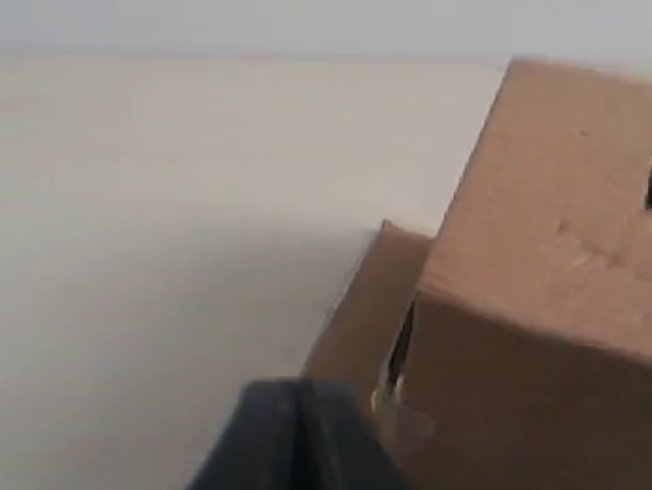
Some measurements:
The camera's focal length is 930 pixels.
1. In three-dimensional space, how far apart are point <388, 2> and point <613, 258>? [millimetres]
404
2. Is the separation between point <388, 2> and the camera under 400 mm? (Y/N)
N
3. How much further from the camera does point <53, 74> appear to be than point <613, 235>? [millimetres]
331
4. Camera-to-point <613, 258> range? [millimetres]
308
5. How far does the camera sit from point <598, 309>? [millimetres]
285
6. Let me know the depth of point <445, 472>. [millimetres]
312
7. In this photo, does point <155, 320> lie less than 1000 mm from the point the shot was taken from? (Y/N)
Y
